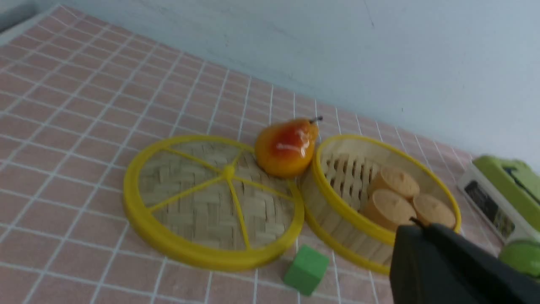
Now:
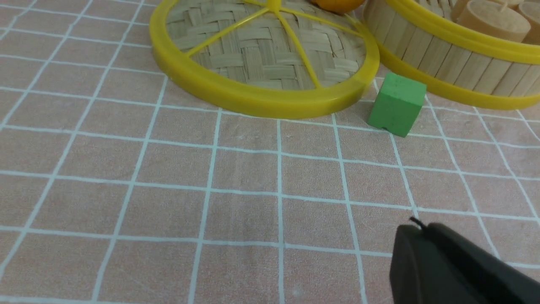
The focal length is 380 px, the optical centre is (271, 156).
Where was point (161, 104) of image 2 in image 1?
[118, 249]
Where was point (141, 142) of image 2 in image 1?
[95, 286]
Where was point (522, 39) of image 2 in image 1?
hidden
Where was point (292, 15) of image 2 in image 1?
[241, 183]
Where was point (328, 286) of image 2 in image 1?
out of view
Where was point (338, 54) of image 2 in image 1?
[270, 219]
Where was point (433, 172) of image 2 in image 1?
out of view
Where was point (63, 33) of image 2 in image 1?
[51, 170]
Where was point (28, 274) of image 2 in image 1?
out of view
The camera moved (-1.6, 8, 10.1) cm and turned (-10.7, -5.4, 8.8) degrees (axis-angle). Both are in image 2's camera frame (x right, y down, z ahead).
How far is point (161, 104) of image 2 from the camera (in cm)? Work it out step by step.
Same point in image 1: (118, 249)
Lens distortion: small
Corrected for the turn = (118, 249) rotated by (10.7, 5.4, -8.8) degrees = (172, 193)
Parallax in y = 193 - 104 = 89 px
Pixels from centre = 193 - 156 = 37 px
Depth = (focal length × move down - pixels from centre × move ahead) / parallax = (380 × 8 - 37 × 10.1) / 89 = (3040 - 373.7) / 89 = 2666.3 / 89 = 30.0 cm
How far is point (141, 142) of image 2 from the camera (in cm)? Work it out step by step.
Same point in image 1: (95, 286)
Lens distortion: small
Corrected for the turn = (95, 286) rotated by (10.7, 5.4, -8.8) degrees = (159, 228)
Parallax in y = 228 - 142 = 86 px
Pixels from centre = 228 - 156 = 72 px
Depth = (focal length × move down - pixels from centre × move ahead) / parallax = (380 × 8 - 72 × 10.1) / 86 = (3040 - 727.2) / 86 = 2312.8 / 86 = 26.9 cm
